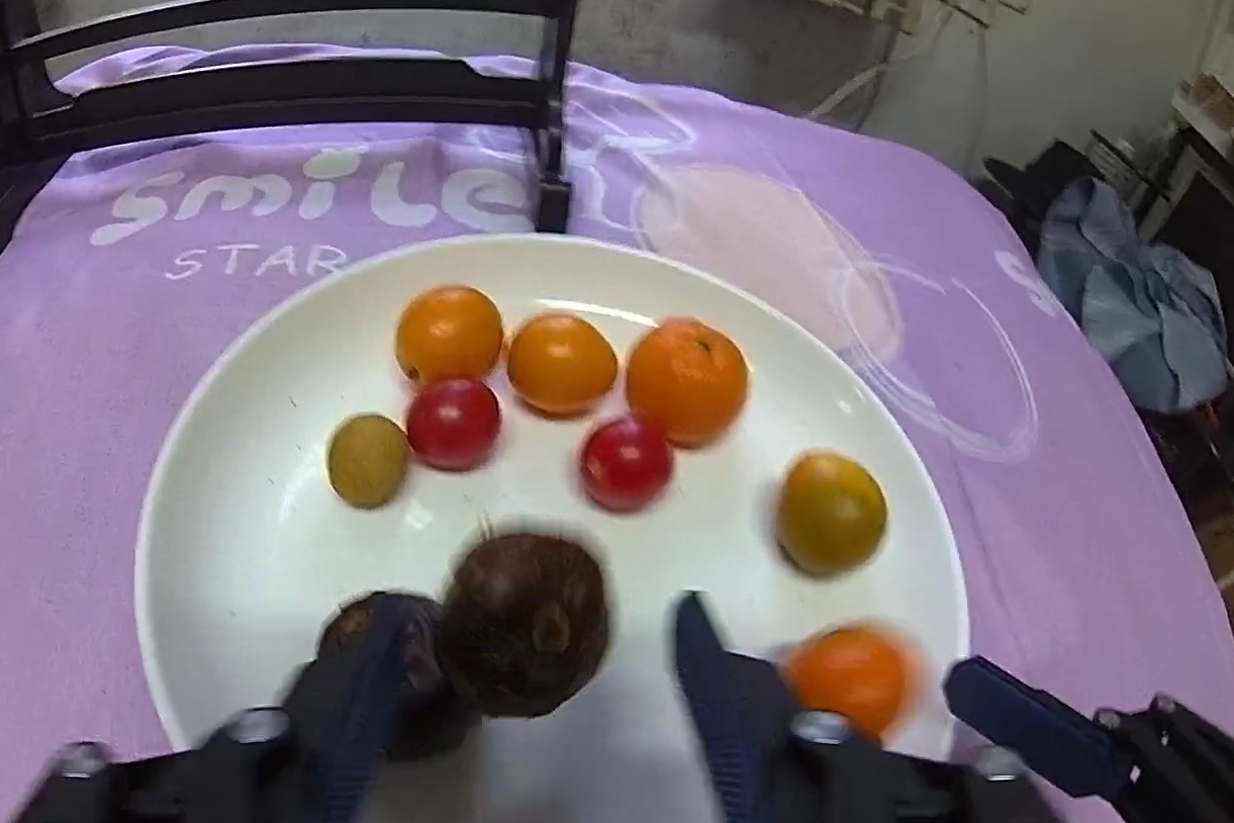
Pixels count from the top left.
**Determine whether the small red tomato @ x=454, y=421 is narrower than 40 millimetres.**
Yep

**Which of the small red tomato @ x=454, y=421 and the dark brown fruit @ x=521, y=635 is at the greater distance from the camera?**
The small red tomato

